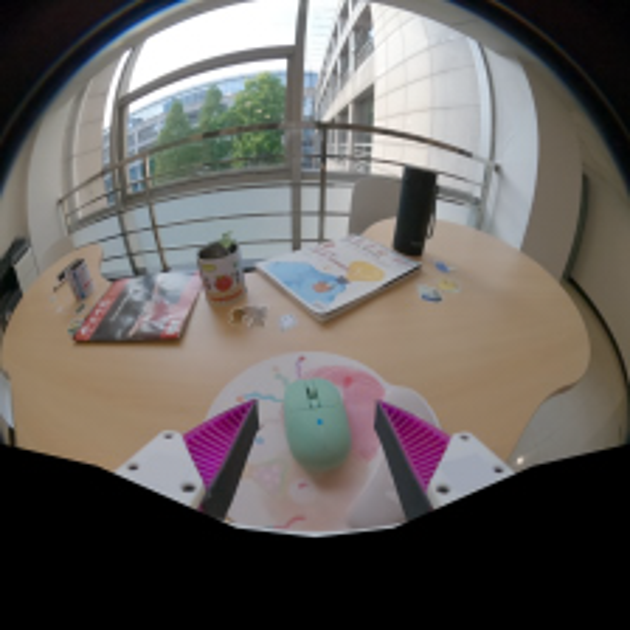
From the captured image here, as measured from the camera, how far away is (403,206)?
49.9 cm

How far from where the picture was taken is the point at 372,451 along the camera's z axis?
0.207 m

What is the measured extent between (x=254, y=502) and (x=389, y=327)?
11.45 inches

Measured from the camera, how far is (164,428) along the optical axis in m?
0.214

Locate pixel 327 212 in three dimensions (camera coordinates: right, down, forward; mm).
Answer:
(85, -707, 1609)

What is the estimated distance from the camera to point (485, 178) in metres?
1.378

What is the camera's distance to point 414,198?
46.7 cm

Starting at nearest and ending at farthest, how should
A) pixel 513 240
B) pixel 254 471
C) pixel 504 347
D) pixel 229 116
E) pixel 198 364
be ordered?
pixel 254 471, pixel 198 364, pixel 504 347, pixel 229 116, pixel 513 240

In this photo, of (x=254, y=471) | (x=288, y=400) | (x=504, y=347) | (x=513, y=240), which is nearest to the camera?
(x=254, y=471)

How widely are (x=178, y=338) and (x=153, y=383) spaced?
8.5 centimetres

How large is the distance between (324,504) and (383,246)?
541 millimetres

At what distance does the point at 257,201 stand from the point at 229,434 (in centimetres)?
172.8

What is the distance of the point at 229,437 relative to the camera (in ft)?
0.354

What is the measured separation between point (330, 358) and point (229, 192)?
1631 millimetres

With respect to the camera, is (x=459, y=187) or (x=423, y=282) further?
(x=459, y=187)

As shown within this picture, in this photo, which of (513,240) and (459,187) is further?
(459,187)

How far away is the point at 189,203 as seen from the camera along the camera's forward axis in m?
1.510

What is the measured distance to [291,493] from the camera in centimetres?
17.5

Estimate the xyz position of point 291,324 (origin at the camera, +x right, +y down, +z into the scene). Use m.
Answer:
(-0.035, 0.015, 0.355)

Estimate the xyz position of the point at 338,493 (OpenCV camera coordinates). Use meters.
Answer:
(0.021, 0.160, 0.175)

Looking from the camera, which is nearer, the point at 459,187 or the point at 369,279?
the point at 369,279

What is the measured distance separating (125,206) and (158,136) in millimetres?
676

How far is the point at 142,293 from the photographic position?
1.317ft
